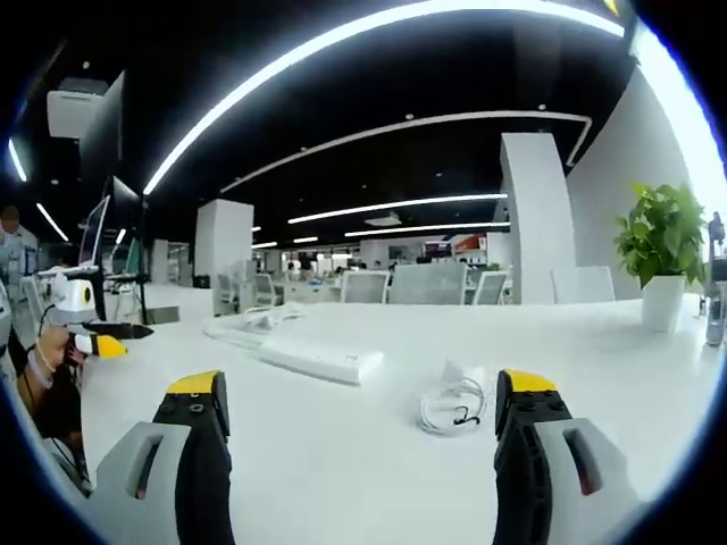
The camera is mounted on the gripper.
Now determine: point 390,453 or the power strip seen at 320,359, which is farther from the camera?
The power strip seen at 320,359

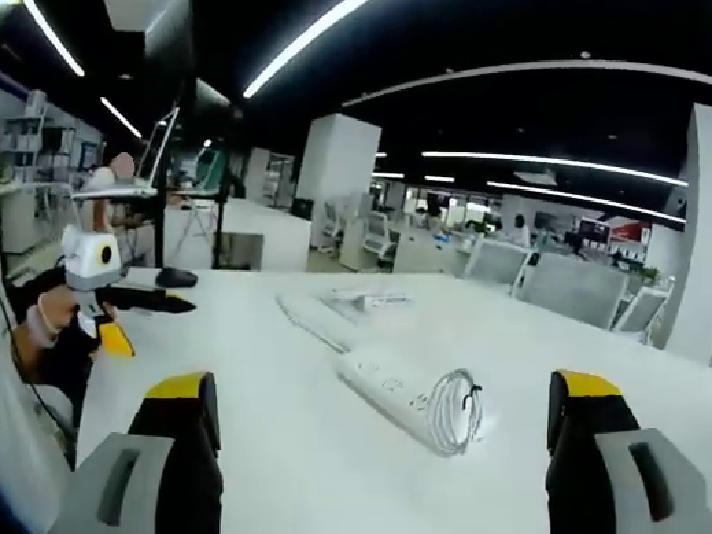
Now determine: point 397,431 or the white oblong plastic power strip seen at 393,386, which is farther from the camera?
The white oblong plastic power strip seen at 393,386

